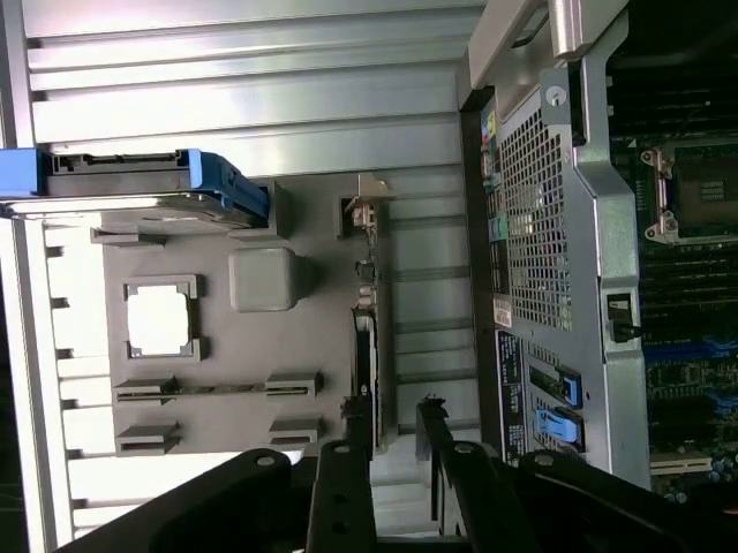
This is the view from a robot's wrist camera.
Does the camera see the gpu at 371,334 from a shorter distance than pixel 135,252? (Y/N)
Y

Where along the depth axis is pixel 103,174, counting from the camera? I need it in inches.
Approximately 7.7 in

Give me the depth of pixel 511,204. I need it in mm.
Approximately 281 mm

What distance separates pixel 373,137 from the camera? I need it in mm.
Approximately 346 mm

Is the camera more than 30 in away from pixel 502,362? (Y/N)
N

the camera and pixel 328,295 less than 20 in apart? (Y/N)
Y

